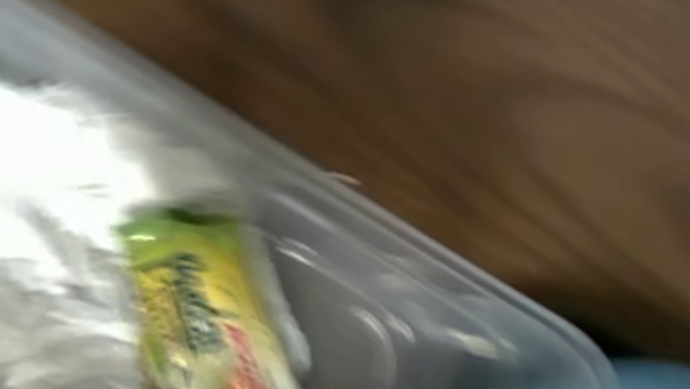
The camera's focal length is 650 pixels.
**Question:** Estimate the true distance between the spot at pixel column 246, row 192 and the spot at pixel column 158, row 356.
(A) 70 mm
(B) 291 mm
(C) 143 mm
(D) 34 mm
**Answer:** (A) 70 mm

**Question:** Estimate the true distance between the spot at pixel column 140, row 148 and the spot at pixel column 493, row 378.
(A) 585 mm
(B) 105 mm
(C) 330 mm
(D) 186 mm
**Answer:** (D) 186 mm

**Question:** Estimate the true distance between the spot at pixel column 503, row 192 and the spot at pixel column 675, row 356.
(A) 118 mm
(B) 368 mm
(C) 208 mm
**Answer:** (A) 118 mm

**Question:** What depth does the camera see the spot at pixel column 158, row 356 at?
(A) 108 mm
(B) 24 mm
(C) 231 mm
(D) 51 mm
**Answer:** (C) 231 mm

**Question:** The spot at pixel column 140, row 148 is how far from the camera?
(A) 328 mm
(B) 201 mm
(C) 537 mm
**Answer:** (B) 201 mm

